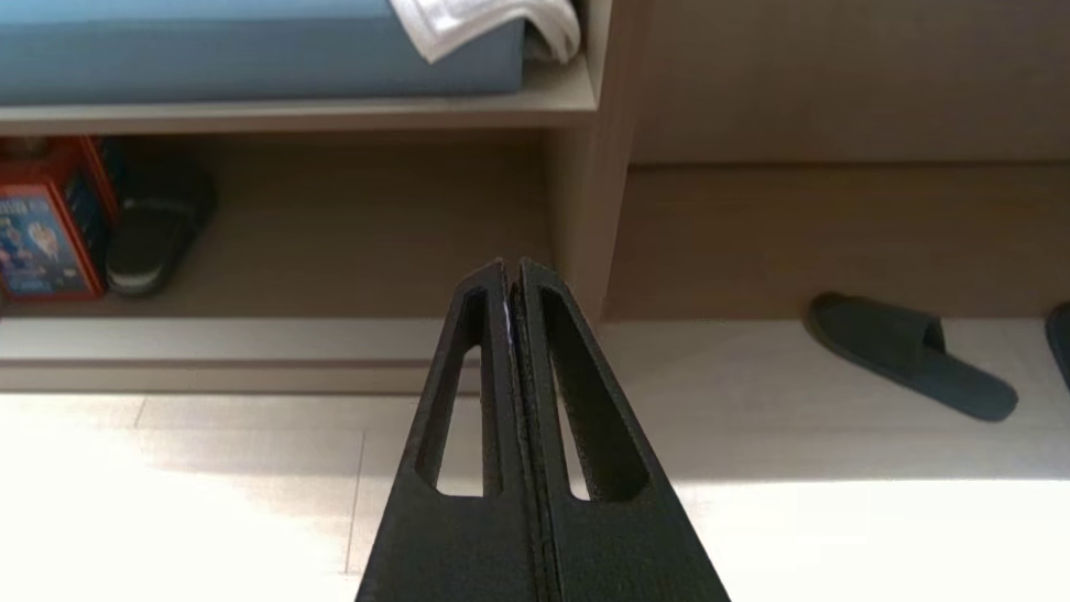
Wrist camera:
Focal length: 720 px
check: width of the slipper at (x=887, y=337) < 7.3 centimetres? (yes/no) No.
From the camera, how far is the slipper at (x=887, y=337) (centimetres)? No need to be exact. Roughly 96 centimetres.
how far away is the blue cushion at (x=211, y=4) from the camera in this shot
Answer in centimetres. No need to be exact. Roughly 65 centimetres.
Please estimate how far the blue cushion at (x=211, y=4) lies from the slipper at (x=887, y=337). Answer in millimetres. Roughly 919 millimetres.
